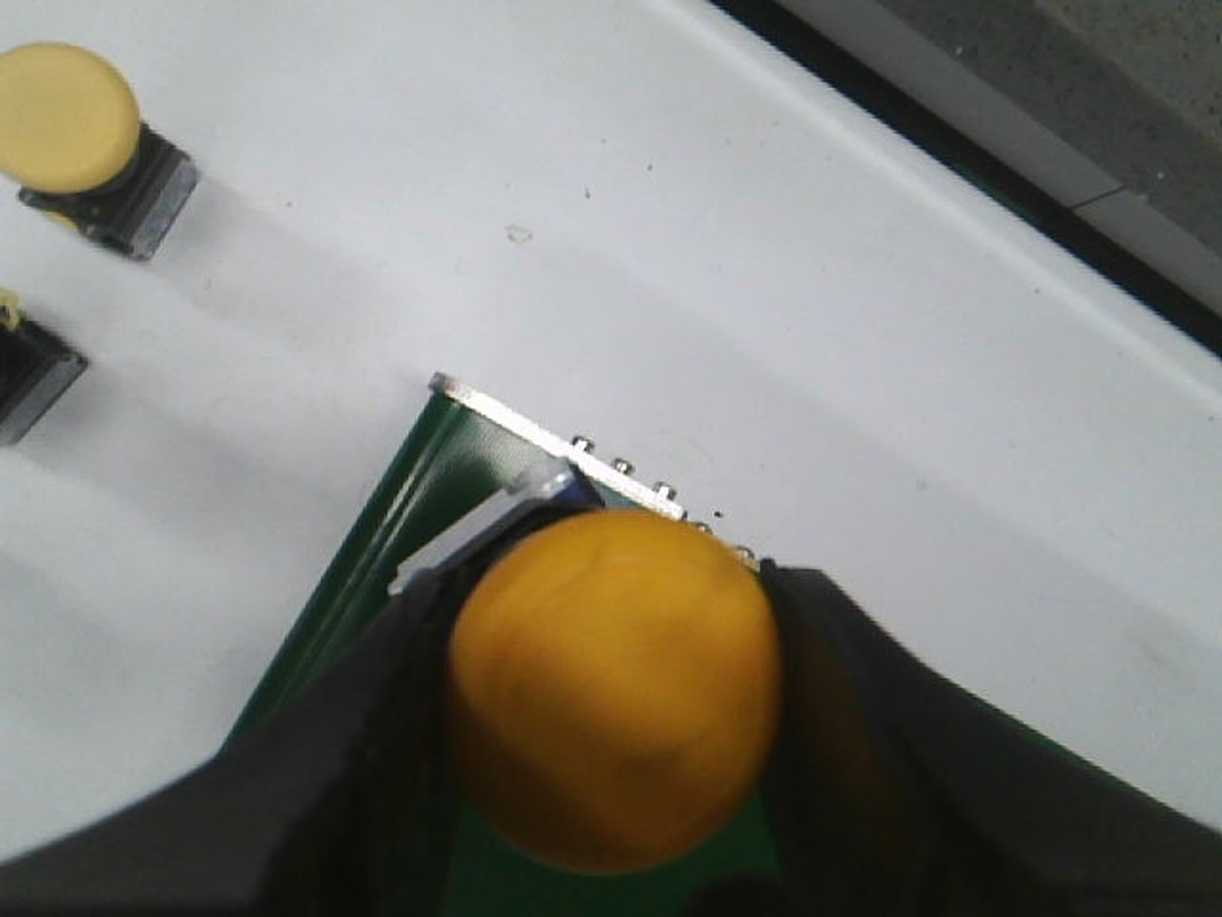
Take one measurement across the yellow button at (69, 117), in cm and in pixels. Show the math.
True size ≈ 3.7 cm
Edge pixels: (69, 44), (69, 191)
Size in the image = 191 - 44 = 147 px
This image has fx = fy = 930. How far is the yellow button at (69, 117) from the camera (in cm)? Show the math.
Depth = focal length × true size / size in the image = 930 × 3.7 / 147 = 23.4 cm
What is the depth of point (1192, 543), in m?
0.39
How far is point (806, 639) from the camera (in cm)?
10.4
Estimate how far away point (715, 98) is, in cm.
35.4
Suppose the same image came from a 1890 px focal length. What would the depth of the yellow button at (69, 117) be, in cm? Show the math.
Depth = focal length × true size / size in the image = 1890 × 3.7 / 147 = 47.6 cm
